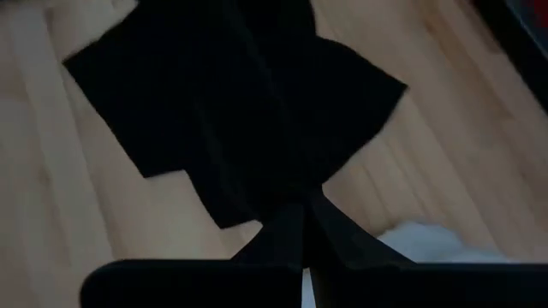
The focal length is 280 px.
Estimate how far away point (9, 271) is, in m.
0.30
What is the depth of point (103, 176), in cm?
31.9
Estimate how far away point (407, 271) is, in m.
0.04
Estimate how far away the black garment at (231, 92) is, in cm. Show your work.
True size ≈ 27.4 cm
Endpoints: (137, 166), (314, 28)
Size in pixels = √((314 − 137)² + (166 − 28)²) = 224 px
Distance = focal length × true size / size in pixels = 280 × 27.4 / 224 = 34.2 cm
